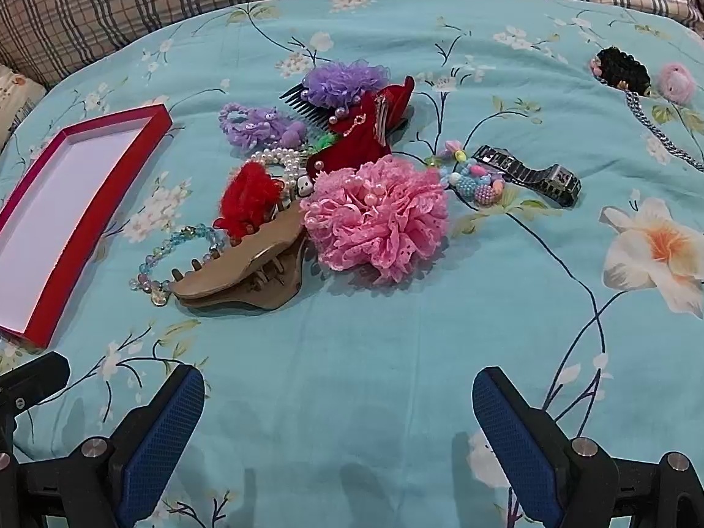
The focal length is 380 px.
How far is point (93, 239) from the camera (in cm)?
29.7
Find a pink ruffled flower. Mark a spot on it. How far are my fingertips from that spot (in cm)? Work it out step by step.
Where the fingertips would meet: pixel (337, 370), depth ≈ 12.9 cm
Pink ruffled flower: pixel (381, 215), depth ≈ 20.6 cm
Ahead = object depth − fingertip depth = 20.6 − 12.9 = 7.7 cm
Right of the fingertips ≈ 2.4 cm
Down from the fingertips ≈ -6.5 cm
Distance = √(ahead² + right² + down²) = √(7.7² + 2.4² + (-6.5)²) = 10.4 cm
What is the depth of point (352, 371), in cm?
18.6
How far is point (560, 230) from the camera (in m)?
0.205
